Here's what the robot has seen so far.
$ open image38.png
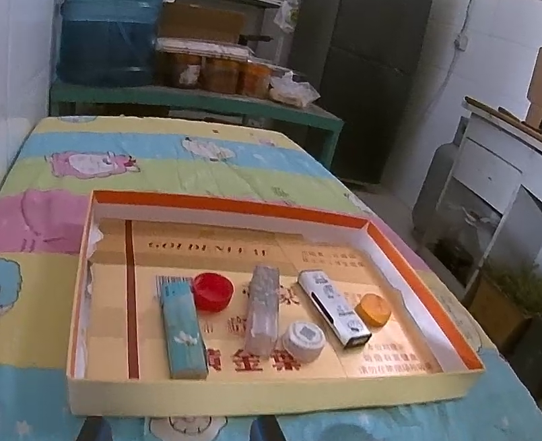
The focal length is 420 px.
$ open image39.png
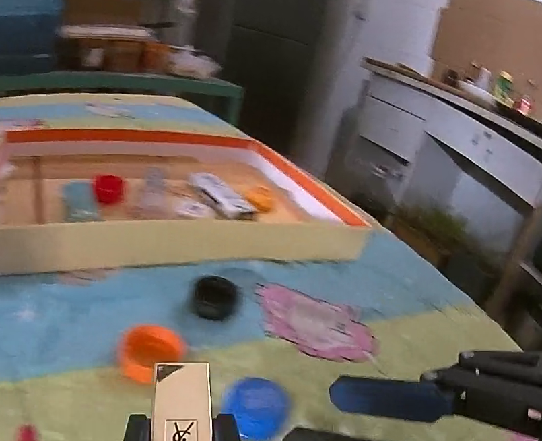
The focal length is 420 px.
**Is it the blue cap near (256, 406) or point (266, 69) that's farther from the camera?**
Point (266, 69) is more distant.

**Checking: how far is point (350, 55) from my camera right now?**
It's roughly 92.5 inches from the lens.

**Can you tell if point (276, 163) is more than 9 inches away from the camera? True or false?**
True.

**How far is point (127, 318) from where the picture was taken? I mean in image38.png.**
10.3 inches, roughly.

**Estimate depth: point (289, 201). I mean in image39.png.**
It's about 17.1 inches away.

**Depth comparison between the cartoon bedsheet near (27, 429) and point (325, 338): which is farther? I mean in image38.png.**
It would be point (325, 338).

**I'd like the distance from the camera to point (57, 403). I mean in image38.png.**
It's 7.4 inches away.

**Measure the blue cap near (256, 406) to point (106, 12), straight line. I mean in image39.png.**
Just about 49.6 inches.

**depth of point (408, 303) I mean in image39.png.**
Roughly 12.8 inches from the viewpoint.

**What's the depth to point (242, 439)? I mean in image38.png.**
Roughly 8.0 inches from the viewpoint.

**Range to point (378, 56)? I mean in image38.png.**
Approximately 83.2 inches.

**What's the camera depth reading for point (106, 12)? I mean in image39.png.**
Its depth is about 42.6 inches.

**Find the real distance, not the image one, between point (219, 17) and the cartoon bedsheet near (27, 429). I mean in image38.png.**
Around 46.9 inches.

